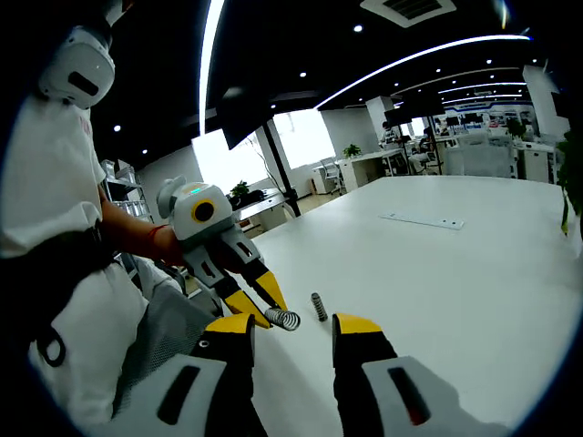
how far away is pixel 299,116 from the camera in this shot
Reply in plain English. Somewhere near 16.1 feet.
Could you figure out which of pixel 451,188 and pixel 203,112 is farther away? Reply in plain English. Pixel 203,112, it's more distant.
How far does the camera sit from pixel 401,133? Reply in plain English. 10.2 feet or so.
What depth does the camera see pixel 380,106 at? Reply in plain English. 14.5 feet.
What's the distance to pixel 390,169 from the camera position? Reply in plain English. Pixel 390,169 sits about 11.9 feet away.
